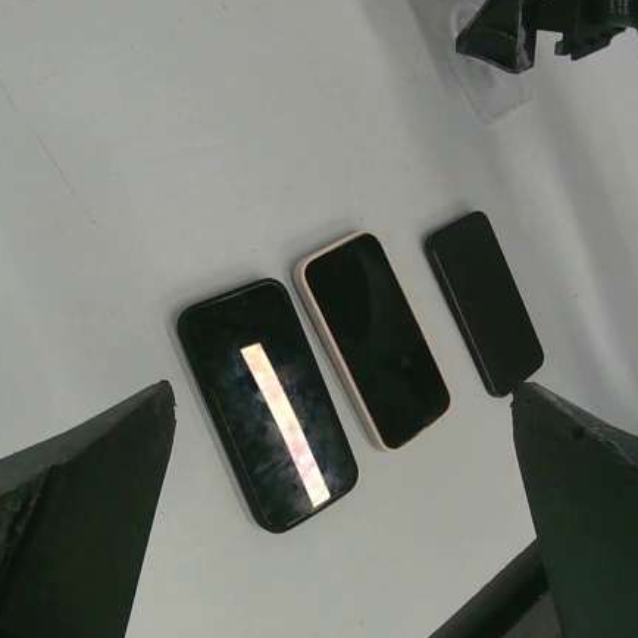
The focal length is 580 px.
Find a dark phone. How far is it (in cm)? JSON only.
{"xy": [465, 253], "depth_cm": 46.4}
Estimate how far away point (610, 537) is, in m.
0.093
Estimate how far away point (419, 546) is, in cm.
41.7
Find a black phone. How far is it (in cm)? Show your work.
Location: (243, 338)
Edge pixels: (225, 294), (314, 513)
Apparent size = √((314 − 225)² + (513 − 294)²) = 236 px
Real size ≈ 14.9 cm
Depth = focal length × real size ÷ apparent size = 580 × 14.9 ÷ 236 = 36.6 cm
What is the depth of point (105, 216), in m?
0.330
